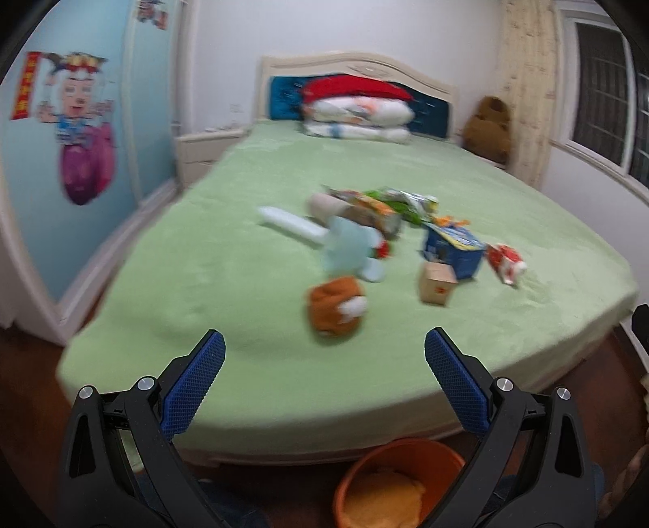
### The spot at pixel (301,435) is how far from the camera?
19.8 cm

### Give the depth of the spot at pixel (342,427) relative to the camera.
19.7 cm

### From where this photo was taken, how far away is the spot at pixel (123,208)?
103.9 cm

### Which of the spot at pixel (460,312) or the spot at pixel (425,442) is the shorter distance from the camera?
The spot at pixel (460,312)

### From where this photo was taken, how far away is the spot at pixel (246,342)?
22.2 cm

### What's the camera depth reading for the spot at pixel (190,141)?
148.1 cm

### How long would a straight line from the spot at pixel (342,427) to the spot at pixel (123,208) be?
150.6 cm

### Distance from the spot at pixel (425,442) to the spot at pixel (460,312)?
26.3 cm

